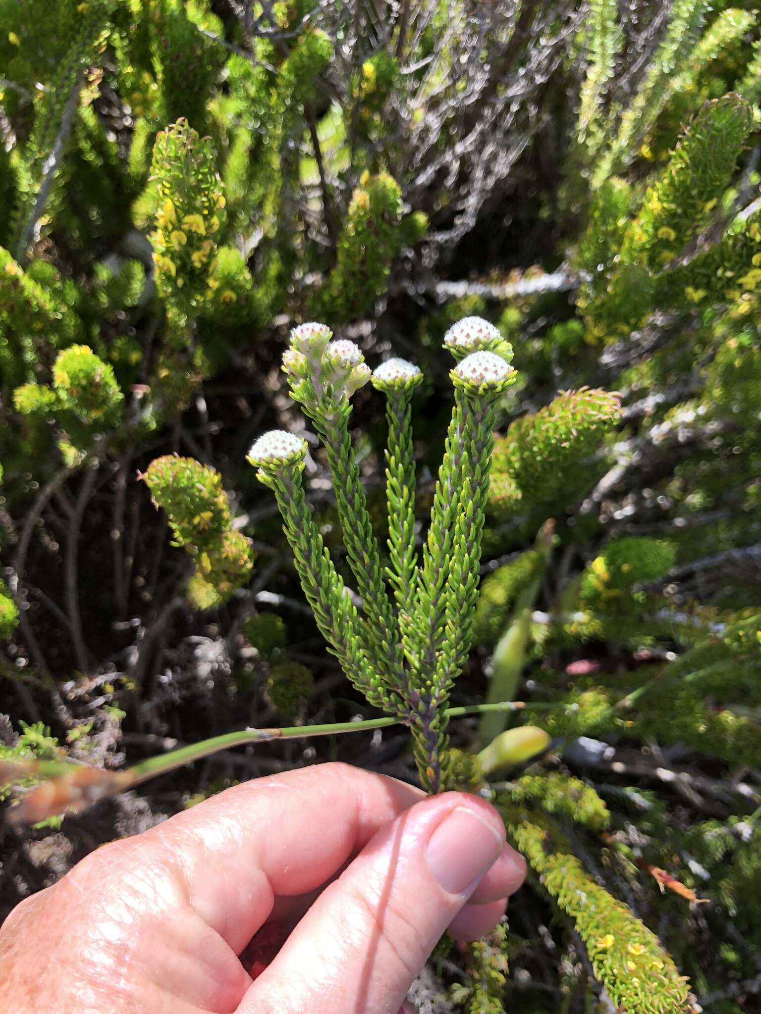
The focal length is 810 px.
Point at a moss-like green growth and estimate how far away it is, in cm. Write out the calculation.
Pixel: (202, 526)
Opposite edges: (170, 455), (230, 595)
Span in pixels = sqrt((230 - 170)**2 + (595 - 455)**2) = 152 px
True span ~ 4.5 cm
Distance = focal length * true span / span in pixels = 810 * 4.5 / 152 = 24.0 cm
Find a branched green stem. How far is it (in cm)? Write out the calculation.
Pixel: (362, 546)
Opposite edges: (338, 409), (391, 679)
Span in pixels = sqrt((391 - 338)**2 + (679 - 409)**2) = 275 px
True span ~ 6.1 cm
Distance = focal length * true span / span in pixels = 810 * 6.1 / 275 = 18.0 cm
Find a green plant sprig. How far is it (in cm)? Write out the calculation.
Pixel: (452, 554)
Opposite edges: (387, 363), (431, 789)
Span in pixels = sqrt((431 - 387)**2 + (789 - 363)**2) = 428 px
True span ~ 9.4 cm
Distance = focal length * true span / span in pixels = 810 * 9.4 / 428 = 17.8 cm
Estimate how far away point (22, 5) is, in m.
0.25
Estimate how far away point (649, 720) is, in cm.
28.7
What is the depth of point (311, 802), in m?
0.24
